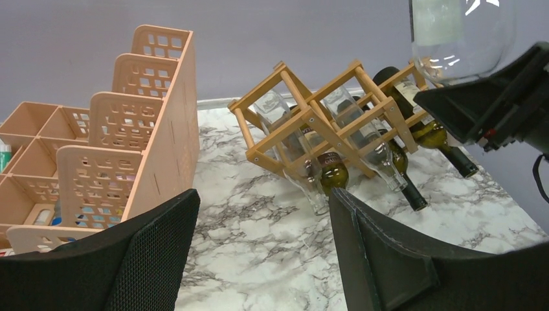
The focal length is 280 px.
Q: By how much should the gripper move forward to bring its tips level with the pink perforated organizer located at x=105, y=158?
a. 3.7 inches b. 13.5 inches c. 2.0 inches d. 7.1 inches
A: a
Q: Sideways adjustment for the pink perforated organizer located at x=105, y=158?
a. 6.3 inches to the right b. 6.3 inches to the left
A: b
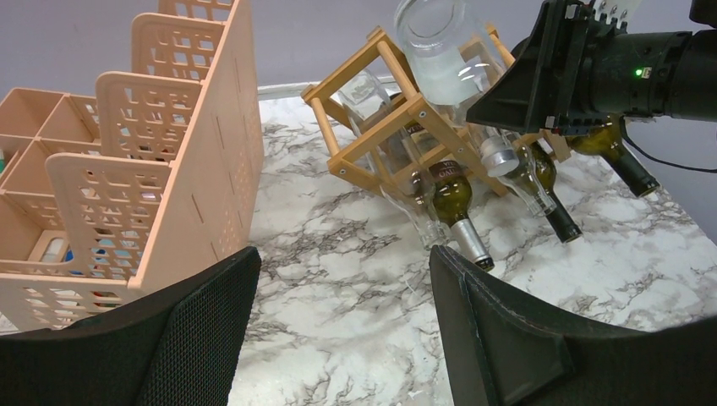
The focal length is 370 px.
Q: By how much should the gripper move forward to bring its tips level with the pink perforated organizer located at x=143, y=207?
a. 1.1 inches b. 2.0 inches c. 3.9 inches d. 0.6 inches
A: c
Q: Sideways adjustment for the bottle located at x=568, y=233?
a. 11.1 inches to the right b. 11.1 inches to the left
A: a
